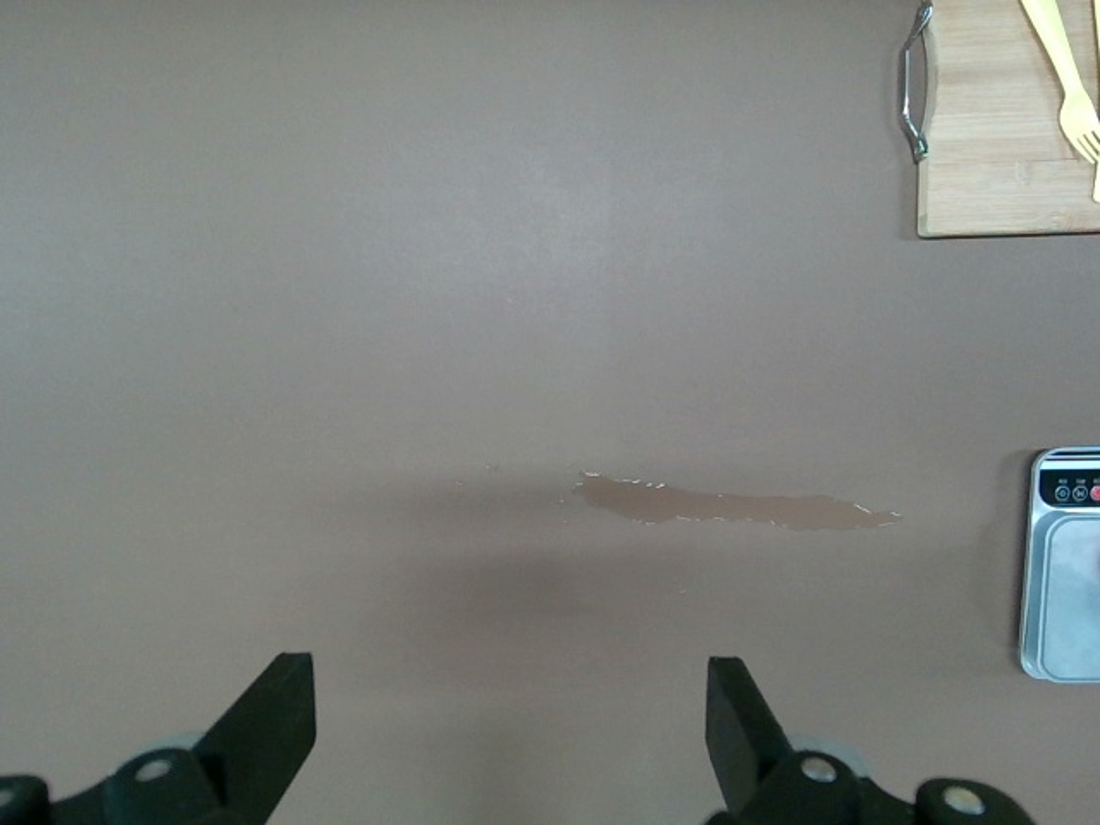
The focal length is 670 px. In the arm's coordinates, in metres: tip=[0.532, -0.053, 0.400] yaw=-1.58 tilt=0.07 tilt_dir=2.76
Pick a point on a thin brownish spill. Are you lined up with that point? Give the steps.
Thin brownish spill: pixel (640, 499)
Spot straight below the gripper: (556, 418)
Offset right in the picture ≈ 0.071 m
Offset up in the picture ≈ -0.071 m
Picture right, in the arm's axes = (cos(yaw), sin(yaw)) = (cos(-1.58), sin(-1.58)) = (-0.009, -1.000)
Picture up, in the arm's axes = (-sin(yaw), cos(yaw)) = (1.000, -0.009)
Move = offset right × picture right + offset up × picture up = 0.071 × (-0.009, -1.000) + (-0.071) × (1.000, -0.009) = (-0.072, -0.070) m
Goal = tip + move = (0.532, -0.053) + (-0.072, -0.070) = (0.460, -0.123) m
Length of the move = √((-0.072)² + (-0.070)²) = 0.100 m
Lined up (within 0.02 m)? 0.100 ≥ 0.02, so no
